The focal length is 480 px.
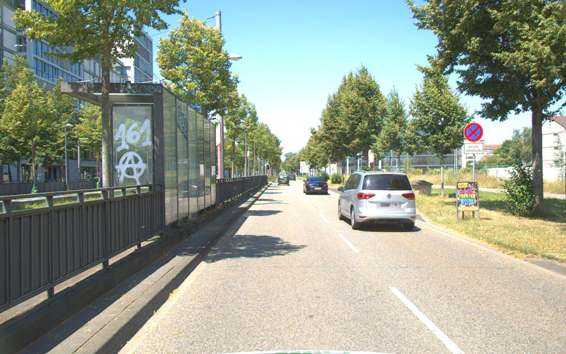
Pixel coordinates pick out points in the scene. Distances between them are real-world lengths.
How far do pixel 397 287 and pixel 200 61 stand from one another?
1209 centimetres

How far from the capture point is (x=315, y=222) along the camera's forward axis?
51.9 feet

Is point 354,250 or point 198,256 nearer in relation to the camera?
point 198,256

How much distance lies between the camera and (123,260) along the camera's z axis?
21.5 ft

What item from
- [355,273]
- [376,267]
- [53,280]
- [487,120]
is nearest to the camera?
[53,280]

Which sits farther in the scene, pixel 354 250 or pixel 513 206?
pixel 513 206

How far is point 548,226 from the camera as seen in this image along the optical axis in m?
13.7

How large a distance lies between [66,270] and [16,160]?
49.7 metres

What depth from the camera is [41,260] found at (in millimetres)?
4327

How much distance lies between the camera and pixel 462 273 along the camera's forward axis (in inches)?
304

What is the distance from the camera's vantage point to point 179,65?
1748cm

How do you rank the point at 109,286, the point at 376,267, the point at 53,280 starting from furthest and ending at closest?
the point at 376,267, the point at 109,286, the point at 53,280

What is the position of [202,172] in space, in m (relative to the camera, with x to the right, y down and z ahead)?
(-2.39, -0.06, 13.27)

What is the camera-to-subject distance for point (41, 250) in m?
4.33

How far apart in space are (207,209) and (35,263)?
10416mm

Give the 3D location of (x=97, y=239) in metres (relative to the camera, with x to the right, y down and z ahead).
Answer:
(-2.23, 0.73, 5.60)

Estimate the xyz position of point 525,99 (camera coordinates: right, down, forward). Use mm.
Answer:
(9047, -2698, 18130)

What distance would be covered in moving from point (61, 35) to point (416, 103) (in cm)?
2312

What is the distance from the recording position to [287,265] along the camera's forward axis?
8.32 metres

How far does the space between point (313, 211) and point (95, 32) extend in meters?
14.0

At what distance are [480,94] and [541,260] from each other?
14.6 meters

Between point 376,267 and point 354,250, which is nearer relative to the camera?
point 376,267

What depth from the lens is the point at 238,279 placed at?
23.8ft
